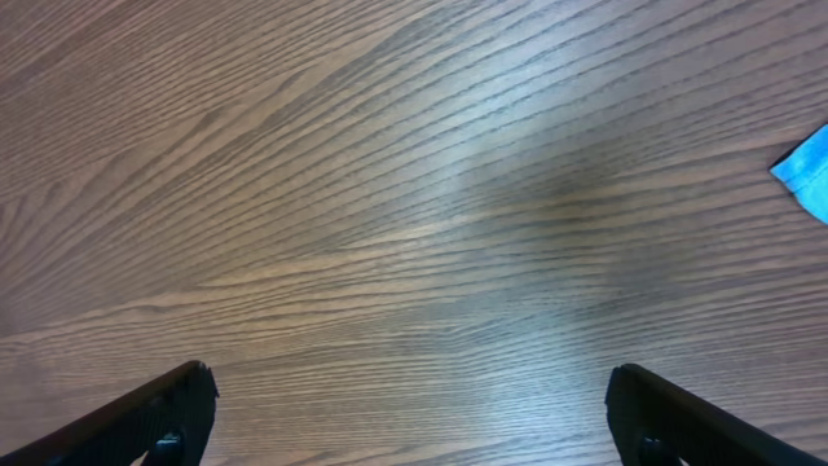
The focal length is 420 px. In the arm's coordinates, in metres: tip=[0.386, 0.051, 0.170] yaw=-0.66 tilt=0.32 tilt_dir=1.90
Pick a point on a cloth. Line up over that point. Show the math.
Cloth: pixel (800, 170)
Going straight down, the gripper lands at: (488, 217)
Gap right in the image ≈ 0.153 m
Gap up in the image ≈ 0.035 m
Image right, in the arm's axes = (cos(yaw), sin(yaw)) = (cos(-0.66), sin(-0.66)) = (0.790, -0.613)
Image up, in the arm's axes = (-sin(yaw), cos(yaw)) = (0.613, 0.790)
Move = gap right · image right + gap up · image up = 0.153 · (0.790, -0.613) + 0.035 · (0.613, 0.790) = (0.142, -0.066) m
Target = tip + move = (0.386, 0.051) + (0.142, -0.066) = (0.528, -0.015) m
Length of the move = √(0.142² + (-0.066)²) = 0.157 m
Already lined up (within 0.02 m)? 0.157 ≥ 0.02, so no
